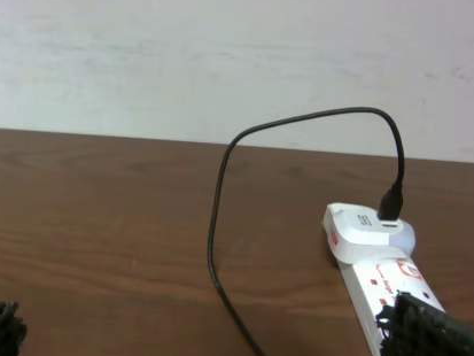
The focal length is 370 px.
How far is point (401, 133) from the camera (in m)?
0.591
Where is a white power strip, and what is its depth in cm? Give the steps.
Position in the image: (372, 242)
Endpoints: (351, 298), (419, 271)
Span in the image = √((419 - 351)² + (298 - 271)²) = 73 px
Actual span ≈ 6.1 cm
Distance from the camera = focal length · actual span / span in the image = 370 · 6.1 / 73 = 30.9 cm
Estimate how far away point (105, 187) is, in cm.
48.2
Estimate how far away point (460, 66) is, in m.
0.534
